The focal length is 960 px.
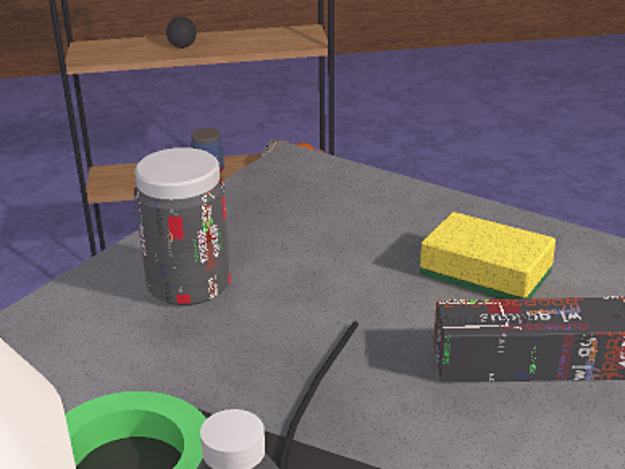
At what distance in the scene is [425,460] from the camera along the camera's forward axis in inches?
24.38

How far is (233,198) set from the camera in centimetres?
94.0

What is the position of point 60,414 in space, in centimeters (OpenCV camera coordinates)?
(-8.2, 5.9, 30.6)

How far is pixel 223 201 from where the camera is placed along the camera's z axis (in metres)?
0.758

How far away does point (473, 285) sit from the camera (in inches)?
31.01

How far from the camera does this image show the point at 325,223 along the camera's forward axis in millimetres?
891

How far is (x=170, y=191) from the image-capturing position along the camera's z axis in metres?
0.723

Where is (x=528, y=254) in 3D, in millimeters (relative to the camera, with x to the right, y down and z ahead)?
(171, 17, 775)

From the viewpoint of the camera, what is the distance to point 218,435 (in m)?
0.441

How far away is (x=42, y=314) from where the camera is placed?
770 millimetres

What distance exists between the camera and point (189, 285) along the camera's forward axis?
0.762 meters

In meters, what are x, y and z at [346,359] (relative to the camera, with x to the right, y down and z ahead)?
(0.025, 0.093, 0.713)
